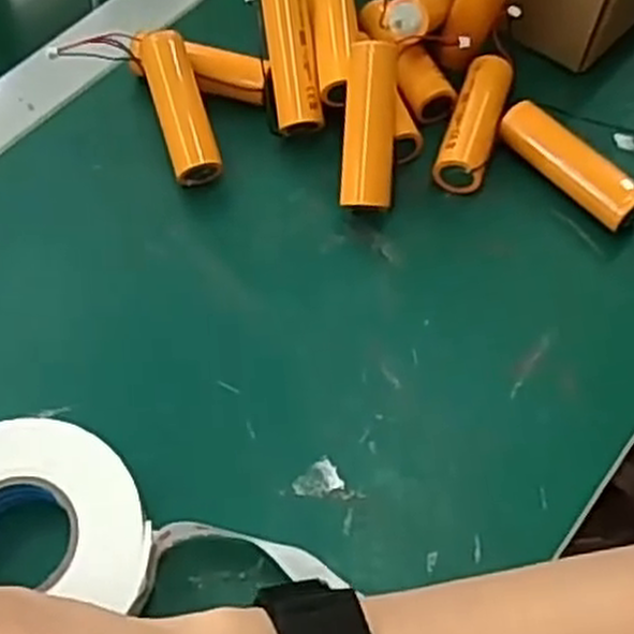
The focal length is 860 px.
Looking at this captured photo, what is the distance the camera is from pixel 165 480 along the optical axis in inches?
12.50

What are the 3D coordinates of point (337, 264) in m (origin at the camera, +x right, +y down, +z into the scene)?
(0.009, -0.023, 0.377)

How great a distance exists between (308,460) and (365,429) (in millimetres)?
26

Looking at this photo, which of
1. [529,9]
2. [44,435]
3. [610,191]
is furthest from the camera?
[529,9]

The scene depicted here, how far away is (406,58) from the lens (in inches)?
16.27

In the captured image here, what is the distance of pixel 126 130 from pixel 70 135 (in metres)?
0.028

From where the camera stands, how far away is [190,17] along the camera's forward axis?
0.459m

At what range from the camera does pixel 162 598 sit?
0.302 meters

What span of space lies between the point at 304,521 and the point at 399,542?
0.035 meters

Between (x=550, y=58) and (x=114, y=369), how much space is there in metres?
0.269

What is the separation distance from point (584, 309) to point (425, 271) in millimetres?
66

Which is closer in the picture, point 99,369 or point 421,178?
point 99,369

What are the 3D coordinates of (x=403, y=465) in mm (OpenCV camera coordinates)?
(32, 55, 330)

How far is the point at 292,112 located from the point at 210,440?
0.160 m

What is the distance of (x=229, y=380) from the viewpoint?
0.346 metres

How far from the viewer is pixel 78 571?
0.285 metres

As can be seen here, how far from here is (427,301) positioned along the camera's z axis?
367 millimetres

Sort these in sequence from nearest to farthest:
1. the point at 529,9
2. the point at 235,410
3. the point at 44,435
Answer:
the point at 44,435 → the point at 235,410 → the point at 529,9

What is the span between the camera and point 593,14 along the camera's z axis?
1.333ft

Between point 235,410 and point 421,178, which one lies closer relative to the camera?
point 235,410

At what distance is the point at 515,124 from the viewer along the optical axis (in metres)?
0.399

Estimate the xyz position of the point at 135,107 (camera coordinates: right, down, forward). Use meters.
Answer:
(-0.090, -0.104, 0.417)
